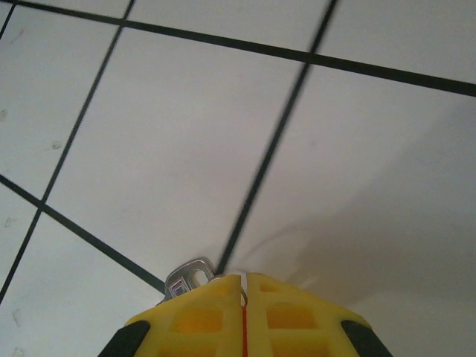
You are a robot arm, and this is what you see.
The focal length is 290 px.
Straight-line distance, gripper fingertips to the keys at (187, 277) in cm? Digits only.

2.5

